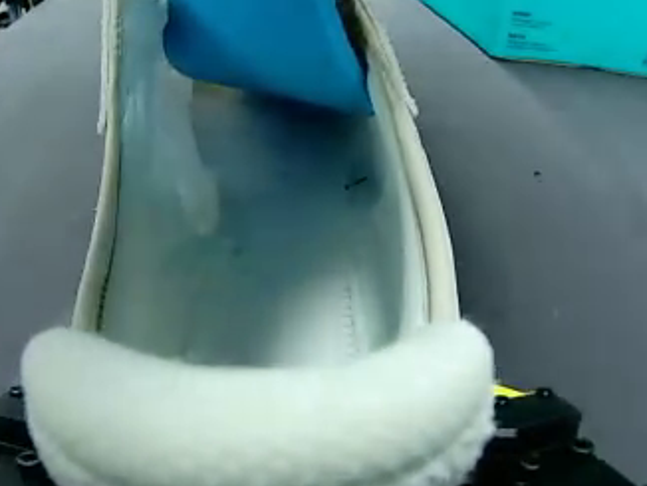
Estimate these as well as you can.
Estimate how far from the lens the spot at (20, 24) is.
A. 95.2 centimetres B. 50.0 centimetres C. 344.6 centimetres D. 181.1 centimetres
B
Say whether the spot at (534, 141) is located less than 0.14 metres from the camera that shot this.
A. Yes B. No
B
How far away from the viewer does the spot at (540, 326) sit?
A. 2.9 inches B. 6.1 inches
B
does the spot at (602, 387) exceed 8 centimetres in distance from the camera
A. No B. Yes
B
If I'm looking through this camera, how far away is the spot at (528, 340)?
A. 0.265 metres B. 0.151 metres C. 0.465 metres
B
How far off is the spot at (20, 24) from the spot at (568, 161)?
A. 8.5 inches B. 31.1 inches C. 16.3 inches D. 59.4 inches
B
